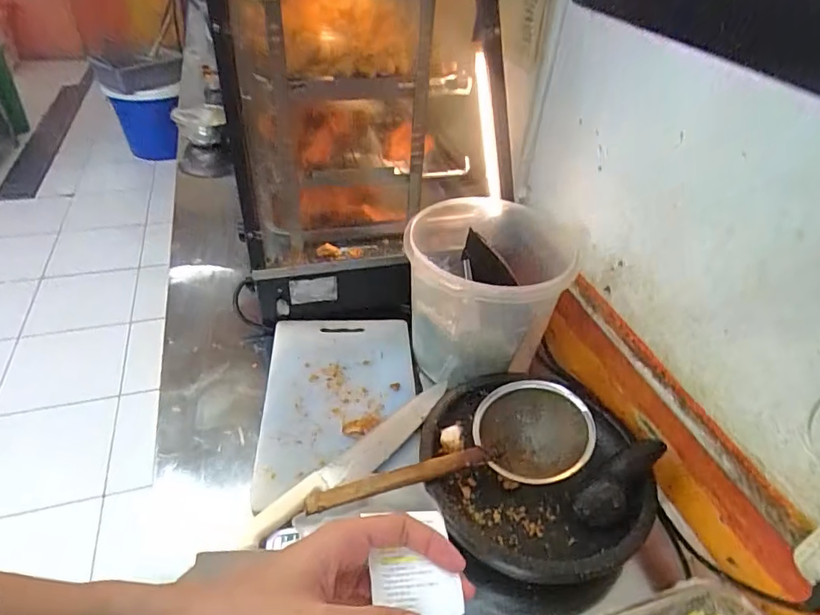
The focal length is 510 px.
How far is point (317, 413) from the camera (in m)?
0.770
